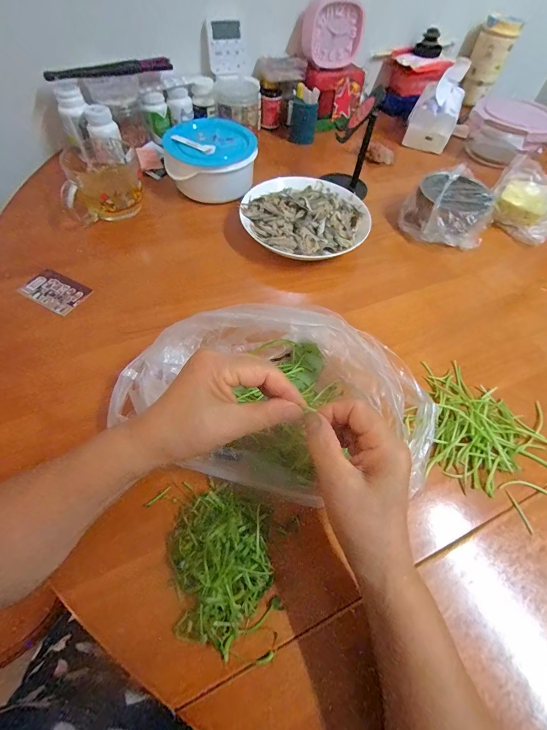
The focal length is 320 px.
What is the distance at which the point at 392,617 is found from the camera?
19.9 centimetres

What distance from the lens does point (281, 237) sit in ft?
1.607

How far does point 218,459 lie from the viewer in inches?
12.18

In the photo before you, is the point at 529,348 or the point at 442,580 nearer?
the point at 442,580

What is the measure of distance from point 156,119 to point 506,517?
84.8 cm

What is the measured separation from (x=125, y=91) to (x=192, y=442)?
701mm

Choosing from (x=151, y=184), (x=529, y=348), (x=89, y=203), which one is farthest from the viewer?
(x=151, y=184)

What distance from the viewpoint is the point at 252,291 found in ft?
1.496

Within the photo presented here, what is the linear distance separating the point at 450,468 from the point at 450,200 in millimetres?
416

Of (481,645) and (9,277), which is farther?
(9,277)

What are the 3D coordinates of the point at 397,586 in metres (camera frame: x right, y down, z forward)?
(0.079, 0.141, 0.201)

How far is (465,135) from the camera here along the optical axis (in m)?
0.725

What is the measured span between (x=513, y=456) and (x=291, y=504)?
0.248 meters

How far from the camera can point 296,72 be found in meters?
0.663

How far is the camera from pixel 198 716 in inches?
9.34

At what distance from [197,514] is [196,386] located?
134mm

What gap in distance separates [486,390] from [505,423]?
4.6 cm

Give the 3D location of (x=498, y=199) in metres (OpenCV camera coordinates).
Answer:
(0.390, -0.286, 0.549)

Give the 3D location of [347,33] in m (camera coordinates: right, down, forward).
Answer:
(0.151, -0.678, 0.648)

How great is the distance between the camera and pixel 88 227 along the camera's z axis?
19.80 inches

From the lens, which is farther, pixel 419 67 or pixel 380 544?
pixel 419 67

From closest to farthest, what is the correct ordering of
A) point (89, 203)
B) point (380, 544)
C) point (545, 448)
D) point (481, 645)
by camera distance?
point (380, 544) → point (481, 645) → point (545, 448) → point (89, 203)

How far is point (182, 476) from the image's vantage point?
0.318 meters
